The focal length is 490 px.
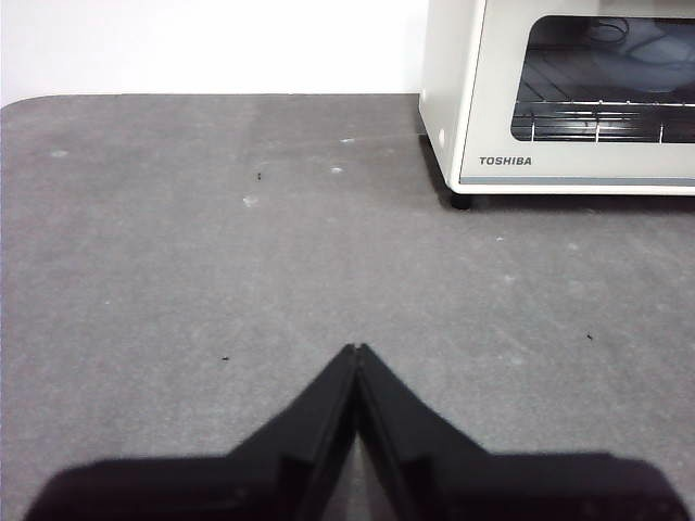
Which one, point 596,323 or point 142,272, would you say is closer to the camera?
point 596,323

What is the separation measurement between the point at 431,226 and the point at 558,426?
0.20 meters

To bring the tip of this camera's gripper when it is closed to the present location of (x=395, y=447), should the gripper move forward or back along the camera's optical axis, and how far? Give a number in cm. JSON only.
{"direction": "back", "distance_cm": 4.3}

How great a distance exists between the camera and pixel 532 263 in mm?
363

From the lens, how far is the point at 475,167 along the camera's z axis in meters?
0.39

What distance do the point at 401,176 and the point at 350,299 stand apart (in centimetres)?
19.6

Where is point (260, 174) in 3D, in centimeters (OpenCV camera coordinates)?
(-9.2, -8.4, 47.7)

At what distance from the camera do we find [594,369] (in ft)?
0.91

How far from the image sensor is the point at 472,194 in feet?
1.46

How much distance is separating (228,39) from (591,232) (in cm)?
50.7

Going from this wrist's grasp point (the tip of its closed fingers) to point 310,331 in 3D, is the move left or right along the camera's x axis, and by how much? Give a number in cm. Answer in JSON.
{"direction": "left", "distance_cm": 2.9}

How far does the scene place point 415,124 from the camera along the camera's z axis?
599 mm

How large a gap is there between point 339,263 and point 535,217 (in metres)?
0.18

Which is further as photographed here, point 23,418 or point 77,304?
point 77,304

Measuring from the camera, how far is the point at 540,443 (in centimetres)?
23.7

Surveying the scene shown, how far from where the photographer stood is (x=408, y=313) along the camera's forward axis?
314 mm

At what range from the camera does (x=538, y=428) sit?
0.24m

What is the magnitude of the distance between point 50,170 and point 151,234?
174 mm

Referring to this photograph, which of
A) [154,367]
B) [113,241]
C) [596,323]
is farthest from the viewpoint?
[113,241]

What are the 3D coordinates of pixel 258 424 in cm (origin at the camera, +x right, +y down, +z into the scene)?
(-4.8, 8.1, 24.4)

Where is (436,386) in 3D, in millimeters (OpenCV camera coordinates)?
(43, 67, 264)

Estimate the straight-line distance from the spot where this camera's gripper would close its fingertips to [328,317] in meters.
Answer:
0.19

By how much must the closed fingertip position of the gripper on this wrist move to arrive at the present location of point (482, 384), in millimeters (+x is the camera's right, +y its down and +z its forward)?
(68, 37, 143)

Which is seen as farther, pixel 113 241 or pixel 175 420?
pixel 113 241

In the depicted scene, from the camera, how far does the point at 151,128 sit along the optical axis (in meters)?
0.57

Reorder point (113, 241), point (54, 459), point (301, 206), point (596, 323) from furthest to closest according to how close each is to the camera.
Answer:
point (301, 206) → point (113, 241) → point (596, 323) → point (54, 459)

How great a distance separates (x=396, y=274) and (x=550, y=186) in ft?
0.50
